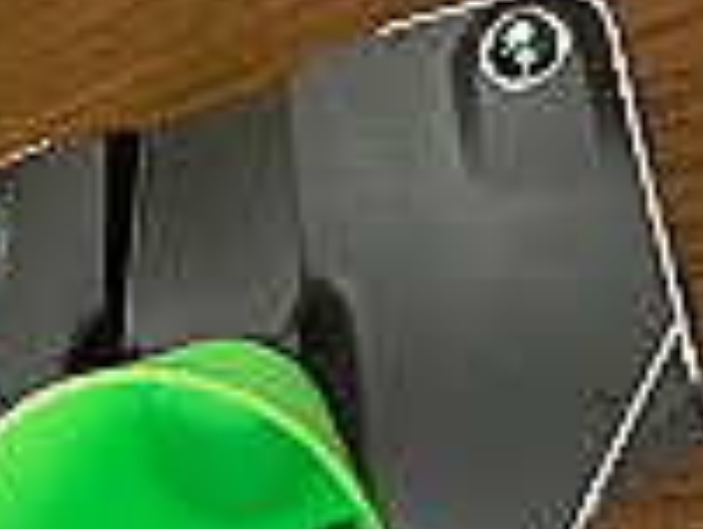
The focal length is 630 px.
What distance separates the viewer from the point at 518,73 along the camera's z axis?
17.14 inches

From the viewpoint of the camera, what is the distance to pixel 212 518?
0.179 m

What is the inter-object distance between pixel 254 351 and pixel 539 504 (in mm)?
271

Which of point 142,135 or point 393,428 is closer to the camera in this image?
point 393,428

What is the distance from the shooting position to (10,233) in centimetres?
59.4

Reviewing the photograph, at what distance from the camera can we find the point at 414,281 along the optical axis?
1.433 feet

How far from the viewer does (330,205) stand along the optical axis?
470mm

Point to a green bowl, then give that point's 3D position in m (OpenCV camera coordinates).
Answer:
[149,483], at (-0.057, 0.063, 0.173)

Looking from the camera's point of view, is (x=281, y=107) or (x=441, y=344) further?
(x=281, y=107)

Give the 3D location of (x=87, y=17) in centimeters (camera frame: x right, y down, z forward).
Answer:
(-34.7, -32.6, 79.2)

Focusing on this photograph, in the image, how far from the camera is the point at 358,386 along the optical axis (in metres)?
0.429

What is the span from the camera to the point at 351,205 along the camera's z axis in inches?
18.29

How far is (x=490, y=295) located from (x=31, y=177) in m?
0.460

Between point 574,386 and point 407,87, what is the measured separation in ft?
0.771

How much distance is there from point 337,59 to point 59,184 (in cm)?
29.7

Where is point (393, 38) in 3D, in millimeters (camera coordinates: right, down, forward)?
(30, -170, 481)

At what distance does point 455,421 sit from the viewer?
407 mm

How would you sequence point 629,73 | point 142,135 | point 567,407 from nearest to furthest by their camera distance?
point 567,407 < point 629,73 < point 142,135
